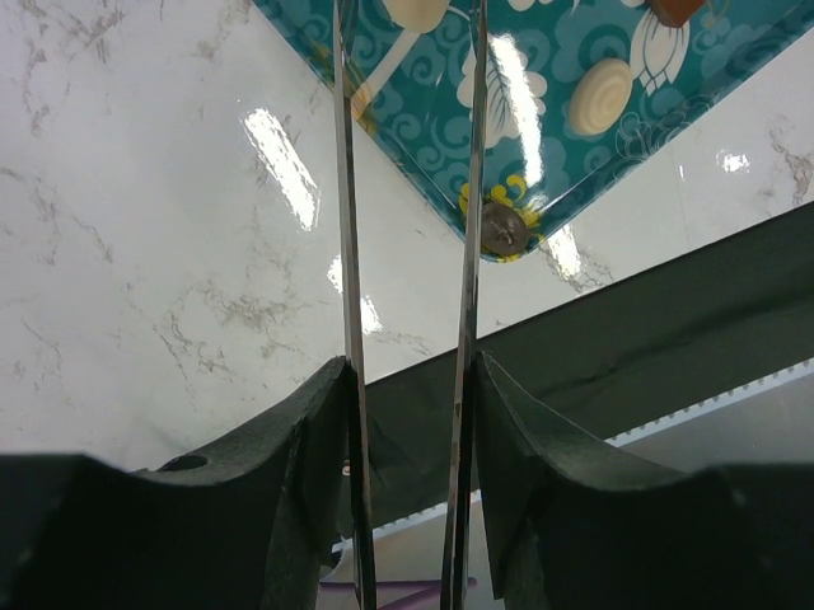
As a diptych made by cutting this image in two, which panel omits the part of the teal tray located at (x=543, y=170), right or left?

left

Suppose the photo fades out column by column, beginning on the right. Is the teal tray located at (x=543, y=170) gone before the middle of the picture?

yes

